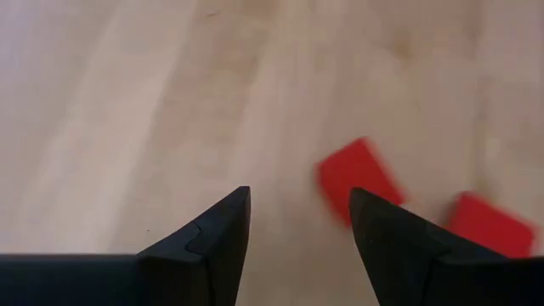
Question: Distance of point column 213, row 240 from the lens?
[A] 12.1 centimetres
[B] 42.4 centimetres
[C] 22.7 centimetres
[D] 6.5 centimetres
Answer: [D] 6.5 centimetres

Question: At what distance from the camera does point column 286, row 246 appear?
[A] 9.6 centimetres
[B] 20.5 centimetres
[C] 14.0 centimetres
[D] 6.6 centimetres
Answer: [C] 14.0 centimetres

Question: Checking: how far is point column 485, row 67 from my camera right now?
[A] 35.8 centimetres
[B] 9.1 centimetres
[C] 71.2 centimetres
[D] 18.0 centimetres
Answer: [D] 18.0 centimetres

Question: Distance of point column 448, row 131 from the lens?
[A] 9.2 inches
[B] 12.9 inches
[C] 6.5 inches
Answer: [C] 6.5 inches

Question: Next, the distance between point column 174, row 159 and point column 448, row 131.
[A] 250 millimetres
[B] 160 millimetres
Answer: [B] 160 millimetres

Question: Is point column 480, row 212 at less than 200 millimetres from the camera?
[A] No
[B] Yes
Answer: [B] Yes

